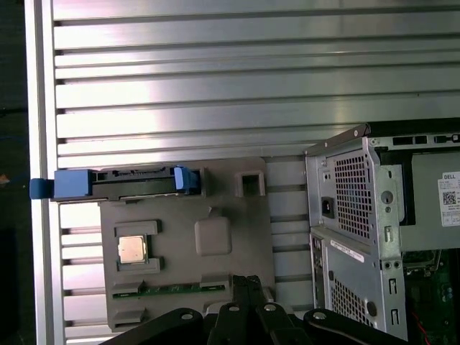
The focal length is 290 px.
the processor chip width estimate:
3.3 cm
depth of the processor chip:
34.9 cm
